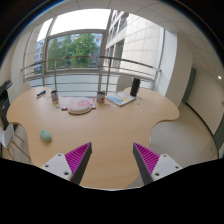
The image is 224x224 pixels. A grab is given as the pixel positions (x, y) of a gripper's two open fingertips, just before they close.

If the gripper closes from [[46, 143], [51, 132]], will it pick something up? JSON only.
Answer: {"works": true}

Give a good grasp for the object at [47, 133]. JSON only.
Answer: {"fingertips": [[41, 140], [50, 132]]}

